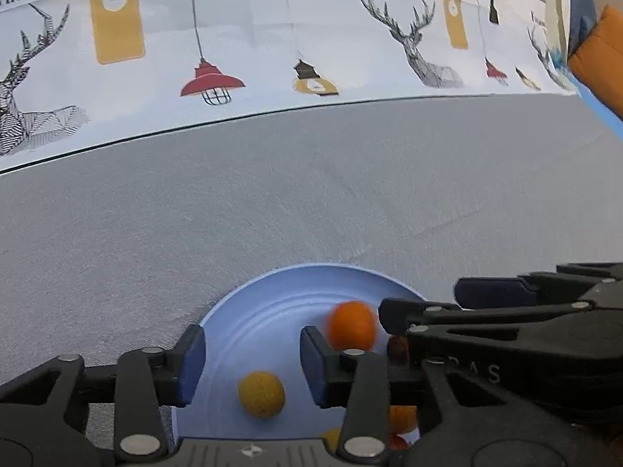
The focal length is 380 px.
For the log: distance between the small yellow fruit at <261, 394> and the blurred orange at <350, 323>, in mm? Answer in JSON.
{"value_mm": 71}
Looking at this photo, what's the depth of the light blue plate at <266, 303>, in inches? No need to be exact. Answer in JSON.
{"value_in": 10}
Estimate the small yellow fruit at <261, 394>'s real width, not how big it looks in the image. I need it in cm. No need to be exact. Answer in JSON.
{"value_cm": 3}
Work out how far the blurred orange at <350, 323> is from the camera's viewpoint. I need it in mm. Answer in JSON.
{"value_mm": 233}
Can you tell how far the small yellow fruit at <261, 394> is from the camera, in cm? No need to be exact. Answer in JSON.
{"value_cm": 21}
